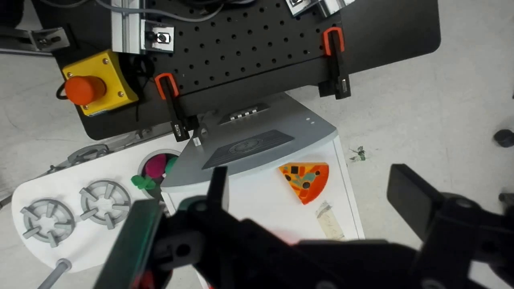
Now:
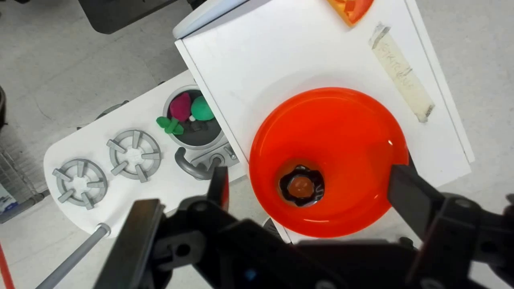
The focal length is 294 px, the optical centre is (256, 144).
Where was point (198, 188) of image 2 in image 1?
hidden
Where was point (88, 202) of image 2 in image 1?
[53, 240]
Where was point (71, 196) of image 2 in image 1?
[37, 232]
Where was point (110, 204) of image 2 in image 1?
[74, 243]
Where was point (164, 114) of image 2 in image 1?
[138, 172]
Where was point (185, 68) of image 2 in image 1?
hidden
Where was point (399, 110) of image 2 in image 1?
hidden
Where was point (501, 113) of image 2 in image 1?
[438, 184]
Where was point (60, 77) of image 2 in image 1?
[35, 90]
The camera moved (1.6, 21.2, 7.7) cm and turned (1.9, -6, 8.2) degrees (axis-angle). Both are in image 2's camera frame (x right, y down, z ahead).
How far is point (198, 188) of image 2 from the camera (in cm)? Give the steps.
Same point in image 1: hidden, so can't triangulate
Depth ≈ 77.9 cm
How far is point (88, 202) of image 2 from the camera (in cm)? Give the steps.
Same point in image 1: (53, 240)
Lens distortion: small
With the camera's turn undone = (53, 240) rotated by (-1.9, 6, -8.2) degrees = (109, 269)
Parallax in y = 269 − 202 = 67 px
Pixels from centre = 269 − 144 = 125 px
Depth = (focal length × move down − pixels from centre × move ahead) / parallax = (294 × 21.2 − 125 × 7.7) / 67 = (6232.8 − 962.5) / 67 = 5270.3 / 67 = 78.7 cm
